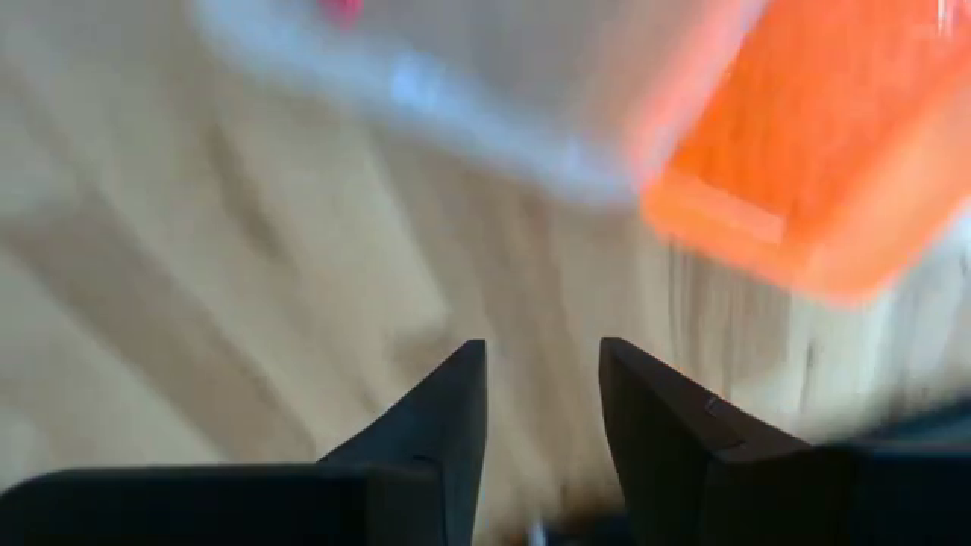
(1) In gripper-forward terms, how far away is the lid at pixel (835, 137) from the tips (meters)? Roughly is fine.
Solution: Along the gripper's pointing direction, the lid at pixel (835, 137) lies ahead of the fingertips by 0.11 m.
(2) Gripper-to-lid at pixel (835, 137) alignment offset, please. [meters] Roughly is fine.
Solution: The end effector points straight at the lid at pixel (835, 137) after shifting 0.13 m to the right and 0.04 m up.
